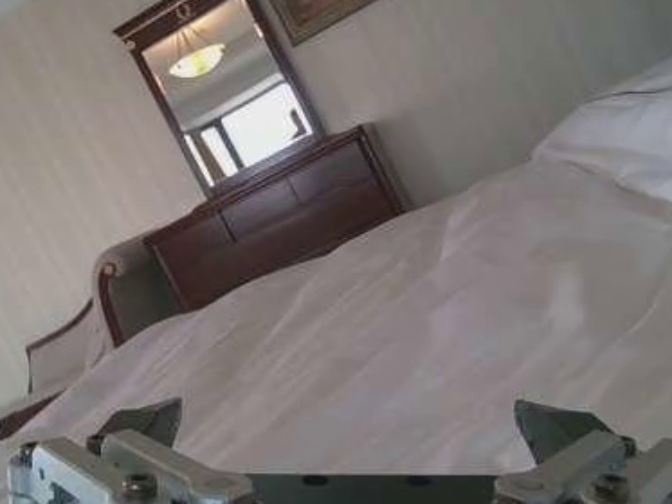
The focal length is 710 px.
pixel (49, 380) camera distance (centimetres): 385
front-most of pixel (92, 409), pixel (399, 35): pixel (92, 409)
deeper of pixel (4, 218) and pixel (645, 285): pixel (4, 218)
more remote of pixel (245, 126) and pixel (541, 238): pixel (245, 126)
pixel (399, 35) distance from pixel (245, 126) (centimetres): 88
